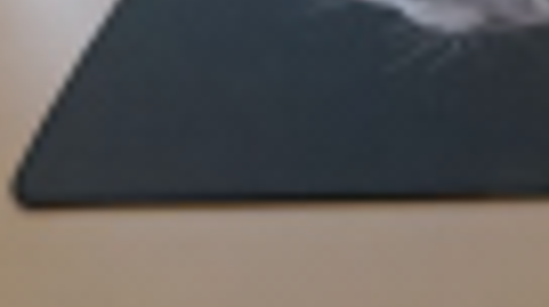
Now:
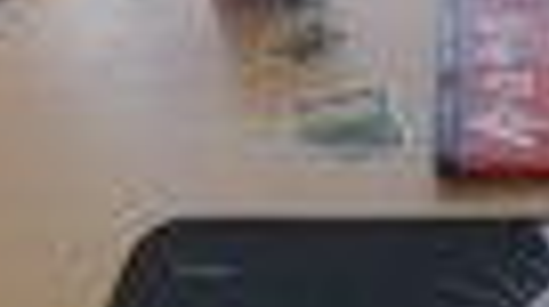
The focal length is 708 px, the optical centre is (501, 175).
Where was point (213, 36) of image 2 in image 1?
out of view
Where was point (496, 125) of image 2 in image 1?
out of view
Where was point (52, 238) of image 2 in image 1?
out of view
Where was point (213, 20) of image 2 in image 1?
out of view
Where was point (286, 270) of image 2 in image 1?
out of view
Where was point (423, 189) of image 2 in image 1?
out of view
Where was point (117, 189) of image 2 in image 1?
out of view
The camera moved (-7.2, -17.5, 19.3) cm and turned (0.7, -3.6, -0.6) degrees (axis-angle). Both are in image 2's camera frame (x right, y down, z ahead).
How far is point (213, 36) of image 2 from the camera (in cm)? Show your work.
In image 1: out of view, so can't triangulate
Estimated depth ≈ 38.2 cm
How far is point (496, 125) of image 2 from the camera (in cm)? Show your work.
In image 1: out of view, so can't triangulate
Estimated depth ≈ 30.4 cm
